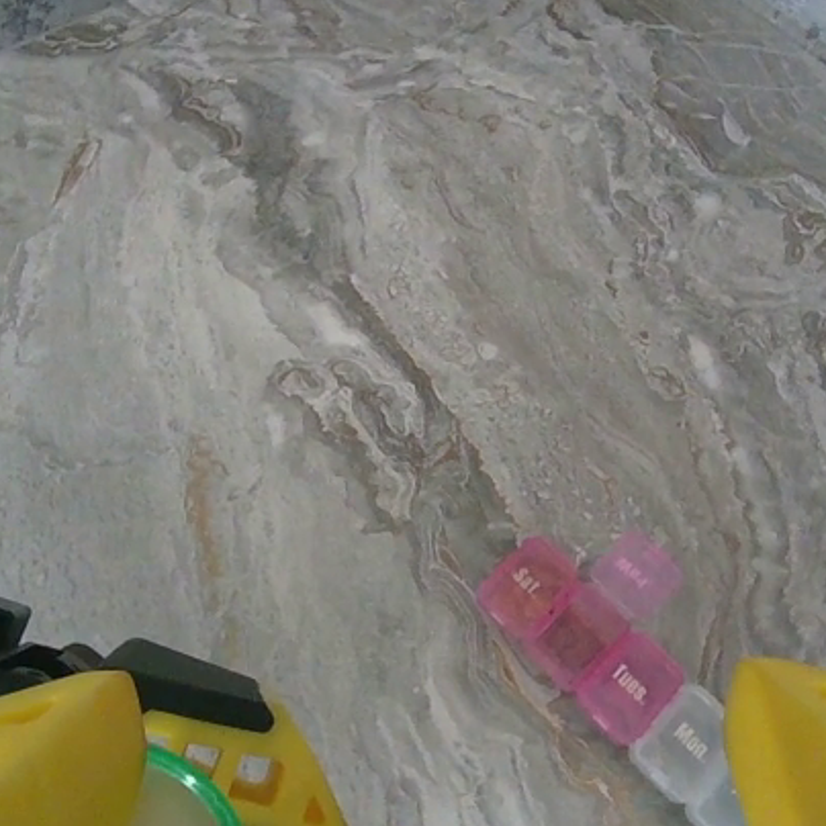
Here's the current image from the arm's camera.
Lining up with the green cap at column 193, row 810 — what's the left/right and up/down move for the gripper?
Answer:
left: 1.6 inches, down: 1.9 inches
Is the gap between the fingertips and the pink pill case at column 610, row 665 smaller than 8 inches? Write 1 for yes and 0 for no.
Answer:
0
From the tips of the fingers, how far forward along the approach axis is the green cap at column 193, row 810?
Answer:
0.9 inches
